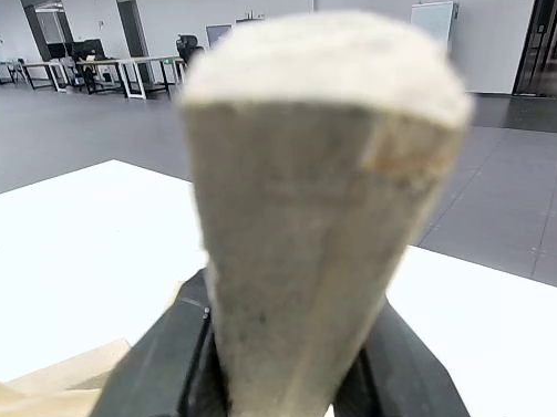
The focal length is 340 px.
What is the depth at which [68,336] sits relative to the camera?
0.876 feet

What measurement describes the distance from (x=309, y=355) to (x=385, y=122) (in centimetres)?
4.0

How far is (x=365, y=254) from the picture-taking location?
0.050m

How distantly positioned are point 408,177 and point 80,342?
0.299 meters

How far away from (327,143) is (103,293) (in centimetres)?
33.1

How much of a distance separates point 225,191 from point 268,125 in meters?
0.012

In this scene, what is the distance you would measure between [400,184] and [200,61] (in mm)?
31

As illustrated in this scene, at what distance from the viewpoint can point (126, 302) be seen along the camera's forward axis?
0.983ft

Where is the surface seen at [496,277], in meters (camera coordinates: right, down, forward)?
(0.189, 0.060, 0.283)

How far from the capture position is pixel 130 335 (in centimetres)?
26.2

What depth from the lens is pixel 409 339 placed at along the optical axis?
6.0cm

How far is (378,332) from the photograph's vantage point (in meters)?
0.061

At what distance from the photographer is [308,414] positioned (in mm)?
66

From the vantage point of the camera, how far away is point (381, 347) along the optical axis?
5.8cm

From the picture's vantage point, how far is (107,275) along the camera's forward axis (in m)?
0.339

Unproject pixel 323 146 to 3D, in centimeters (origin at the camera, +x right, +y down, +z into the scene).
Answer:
(0.6, -0.8, 4.3)

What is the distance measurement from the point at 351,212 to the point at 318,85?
0.055ft

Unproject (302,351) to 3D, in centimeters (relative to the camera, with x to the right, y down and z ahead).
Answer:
(0.4, 2.5, 5.7)
